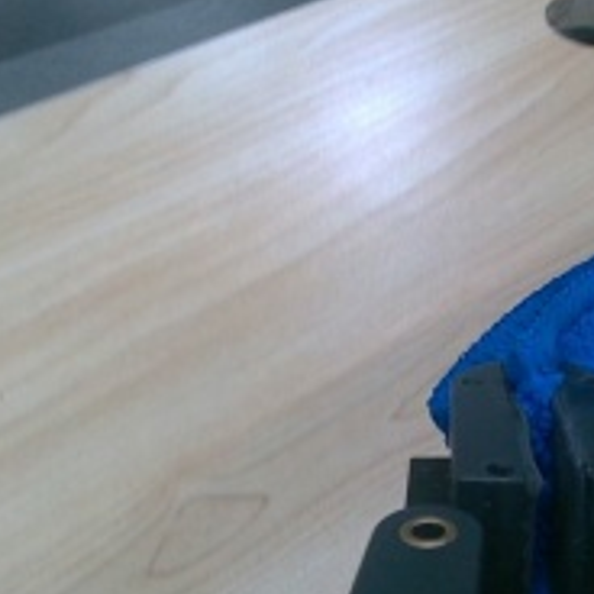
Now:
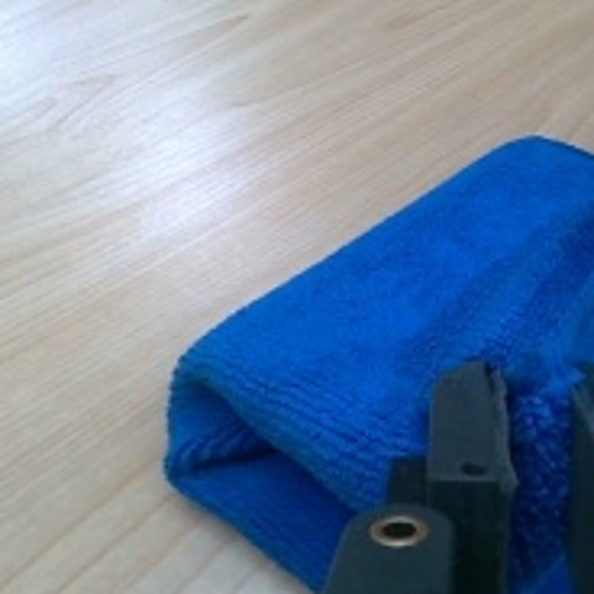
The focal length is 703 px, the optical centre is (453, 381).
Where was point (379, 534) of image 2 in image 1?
on the gripper
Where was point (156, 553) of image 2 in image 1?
out of view
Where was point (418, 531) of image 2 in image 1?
on the gripper
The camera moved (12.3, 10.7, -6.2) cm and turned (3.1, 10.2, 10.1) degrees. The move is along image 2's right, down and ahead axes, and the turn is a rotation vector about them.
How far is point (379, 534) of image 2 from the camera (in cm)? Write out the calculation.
In image 1: it moves with the camera, so can't triangulate
Estimated depth ≈ 6.9 cm
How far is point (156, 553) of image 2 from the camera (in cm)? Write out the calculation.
In image 1: out of view, so can't triangulate
Estimated depth ≈ 15.6 cm
